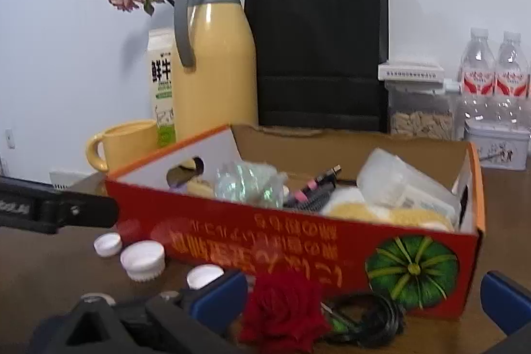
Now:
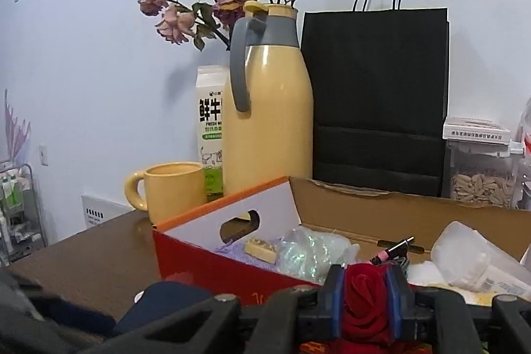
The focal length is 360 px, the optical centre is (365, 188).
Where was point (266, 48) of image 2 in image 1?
[209, 7]
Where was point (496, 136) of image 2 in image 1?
[430, 75]
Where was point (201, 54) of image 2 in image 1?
[152, 19]
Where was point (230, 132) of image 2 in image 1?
[178, 87]
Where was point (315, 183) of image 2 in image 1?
[254, 128]
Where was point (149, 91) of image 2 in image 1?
[105, 61]
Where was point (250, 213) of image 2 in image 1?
[195, 160]
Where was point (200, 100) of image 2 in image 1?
[152, 62]
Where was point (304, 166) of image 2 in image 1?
[249, 115]
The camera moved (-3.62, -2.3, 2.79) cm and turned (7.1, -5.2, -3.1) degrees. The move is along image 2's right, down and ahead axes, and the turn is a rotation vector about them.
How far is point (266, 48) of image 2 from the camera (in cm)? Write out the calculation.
Same point in image 1: (209, 7)
Lens distortion: too large to triangulate
Depth ~ 45.5 cm
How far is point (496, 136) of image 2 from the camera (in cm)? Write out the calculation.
Same point in image 1: (430, 75)
Lens distortion: too large to triangulate
Depth ~ 47.4 cm
